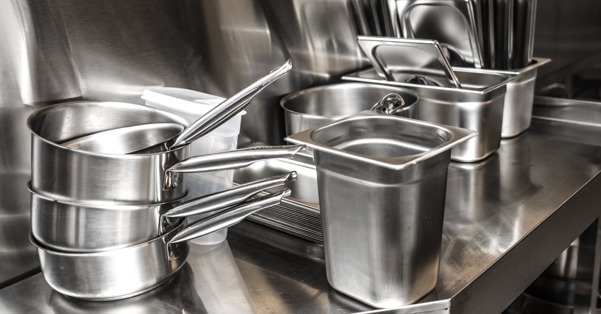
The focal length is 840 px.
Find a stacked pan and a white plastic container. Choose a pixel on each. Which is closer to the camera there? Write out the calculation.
Stacked pan: pixel (126, 202), depth ≈ 103.1 cm
White plastic container: pixel (202, 144), depth ≈ 120.8 cm
Compare the depths: 103.1 < 120.8
Answer: stacked pan
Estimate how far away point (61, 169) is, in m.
1.008
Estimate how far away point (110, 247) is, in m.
1.035
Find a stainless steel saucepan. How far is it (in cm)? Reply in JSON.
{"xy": [118, 169], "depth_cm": 101.1}
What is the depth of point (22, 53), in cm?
111.8
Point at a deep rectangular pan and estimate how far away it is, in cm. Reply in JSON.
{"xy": [459, 106], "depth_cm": 148.5}
